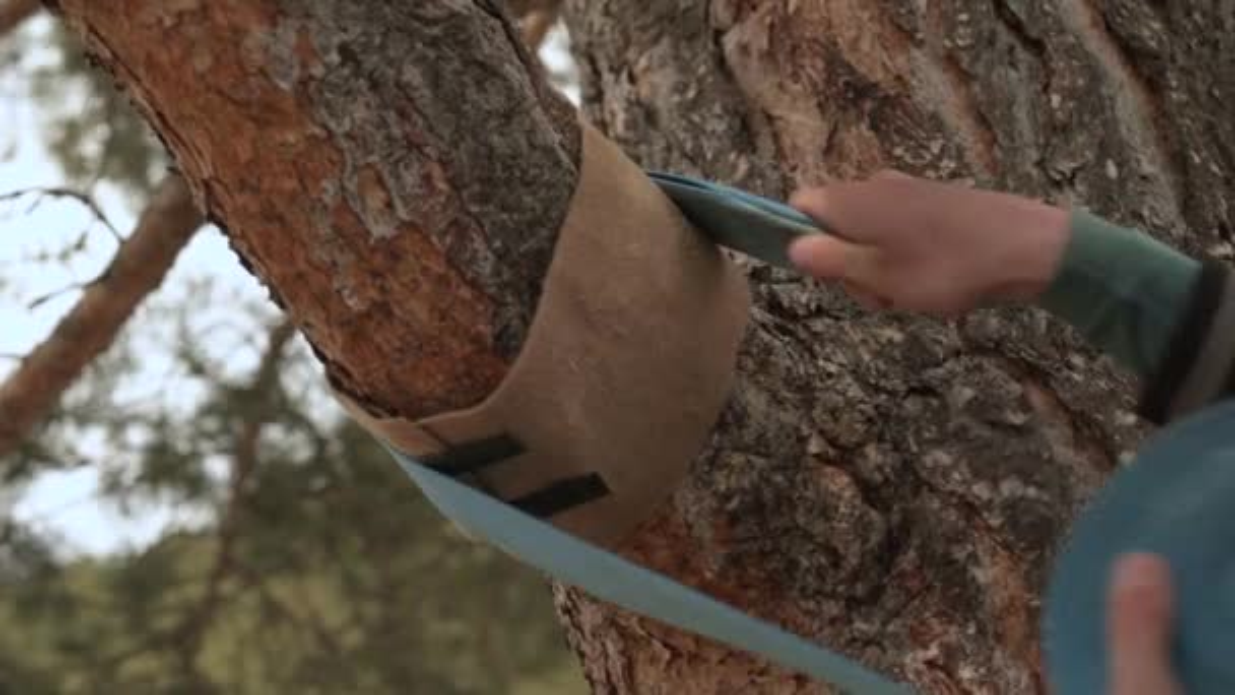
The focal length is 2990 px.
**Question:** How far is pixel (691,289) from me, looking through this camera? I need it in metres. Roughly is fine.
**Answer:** 1.35 metres

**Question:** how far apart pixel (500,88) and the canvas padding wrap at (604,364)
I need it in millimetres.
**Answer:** 138 millimetres

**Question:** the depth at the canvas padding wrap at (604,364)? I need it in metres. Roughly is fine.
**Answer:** 1.32 metres

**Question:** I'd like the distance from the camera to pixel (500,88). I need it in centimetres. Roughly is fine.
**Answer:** 135 centimetres

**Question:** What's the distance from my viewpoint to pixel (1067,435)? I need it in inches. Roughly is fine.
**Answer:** 60 inches

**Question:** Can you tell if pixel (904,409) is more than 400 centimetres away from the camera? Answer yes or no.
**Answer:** no

